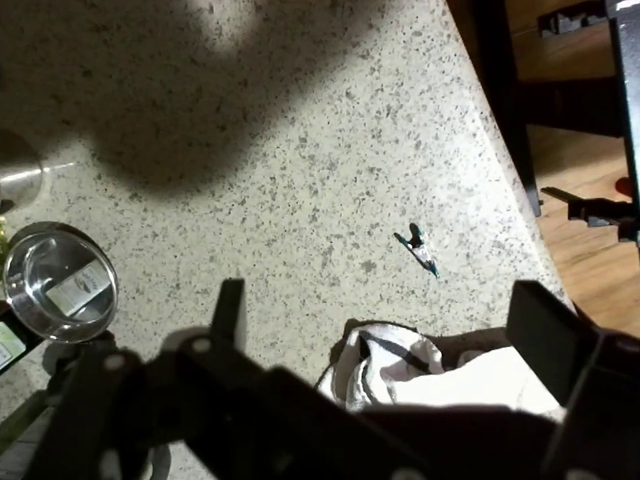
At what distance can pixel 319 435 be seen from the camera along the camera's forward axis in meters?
0.081

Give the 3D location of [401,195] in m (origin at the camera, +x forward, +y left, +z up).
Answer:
(0.493, -0.080, 0.044)

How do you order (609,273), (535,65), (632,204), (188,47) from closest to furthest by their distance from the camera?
1. (188,47)
2. (632,204)
3. (535,65)
4. (609,273)

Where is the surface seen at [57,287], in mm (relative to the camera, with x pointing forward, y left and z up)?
(496, 276, -49)

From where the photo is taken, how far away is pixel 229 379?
98 mm

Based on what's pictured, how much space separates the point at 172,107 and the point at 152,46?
2.31 inches

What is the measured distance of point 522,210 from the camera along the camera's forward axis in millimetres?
493

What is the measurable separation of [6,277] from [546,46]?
1201mm

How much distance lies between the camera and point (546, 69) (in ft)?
3.909

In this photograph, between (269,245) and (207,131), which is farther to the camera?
(269,245)

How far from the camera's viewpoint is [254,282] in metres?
0.527

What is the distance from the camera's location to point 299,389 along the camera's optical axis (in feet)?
0.303

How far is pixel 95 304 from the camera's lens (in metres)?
0.504

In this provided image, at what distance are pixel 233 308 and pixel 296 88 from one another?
37.0 cm

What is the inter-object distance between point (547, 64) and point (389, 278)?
3.042ft

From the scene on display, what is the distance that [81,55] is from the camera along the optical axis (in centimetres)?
46.1

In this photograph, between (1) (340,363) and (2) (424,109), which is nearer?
(2) (424,109)

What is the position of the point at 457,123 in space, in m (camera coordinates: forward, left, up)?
(0.470, -0.127, 0.109)

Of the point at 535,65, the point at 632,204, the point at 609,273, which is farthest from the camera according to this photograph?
the point at 609,273

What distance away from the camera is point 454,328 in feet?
1.743

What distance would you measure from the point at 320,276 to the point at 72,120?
0.984 ft

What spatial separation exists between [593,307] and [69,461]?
162.1 cm
